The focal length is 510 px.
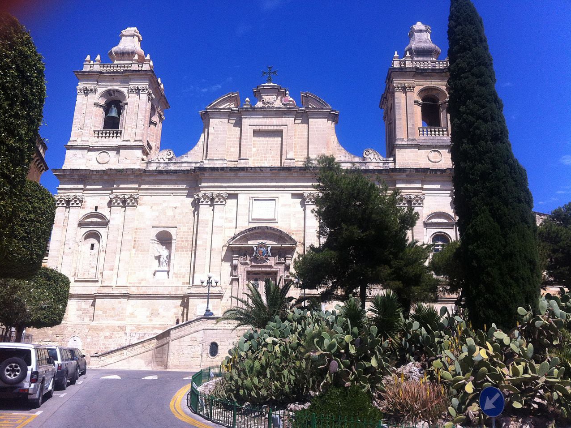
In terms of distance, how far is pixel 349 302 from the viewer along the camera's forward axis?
42.3 feet

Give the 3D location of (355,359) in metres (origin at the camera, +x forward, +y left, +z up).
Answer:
(11.93, -1.63, -3.38)

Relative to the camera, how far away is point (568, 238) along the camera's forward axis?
24885 mm

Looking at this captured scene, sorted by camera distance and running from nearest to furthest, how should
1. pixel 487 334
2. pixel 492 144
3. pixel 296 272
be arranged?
pixel 487 334 < pixel 492 144 < pixel 296 272

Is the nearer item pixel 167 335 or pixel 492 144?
pixel 492 144

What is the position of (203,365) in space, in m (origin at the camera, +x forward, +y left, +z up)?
(23.45, 3.72, -6.94)

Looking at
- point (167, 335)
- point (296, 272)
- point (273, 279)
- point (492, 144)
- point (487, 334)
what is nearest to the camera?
point (487, 334)

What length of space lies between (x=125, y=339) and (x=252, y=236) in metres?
8.95

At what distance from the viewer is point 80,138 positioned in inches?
1285

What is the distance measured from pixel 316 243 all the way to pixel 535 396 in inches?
755

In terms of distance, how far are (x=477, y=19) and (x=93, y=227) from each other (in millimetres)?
24027

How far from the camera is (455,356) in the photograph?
452 inches

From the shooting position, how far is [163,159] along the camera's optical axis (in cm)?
3244

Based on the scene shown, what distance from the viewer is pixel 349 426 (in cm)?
952

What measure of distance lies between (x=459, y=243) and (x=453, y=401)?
9.21 m

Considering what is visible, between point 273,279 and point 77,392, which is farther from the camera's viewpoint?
point 273,279

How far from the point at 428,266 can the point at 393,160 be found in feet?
42.7

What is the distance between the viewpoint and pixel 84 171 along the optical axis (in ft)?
103

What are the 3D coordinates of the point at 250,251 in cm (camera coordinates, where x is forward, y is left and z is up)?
(2966, 204, -219)

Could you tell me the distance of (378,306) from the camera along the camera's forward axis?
12468 mm

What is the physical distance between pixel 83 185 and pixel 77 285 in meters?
6.20

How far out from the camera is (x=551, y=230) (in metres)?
25.3

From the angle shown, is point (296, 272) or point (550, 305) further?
point (296, 272)
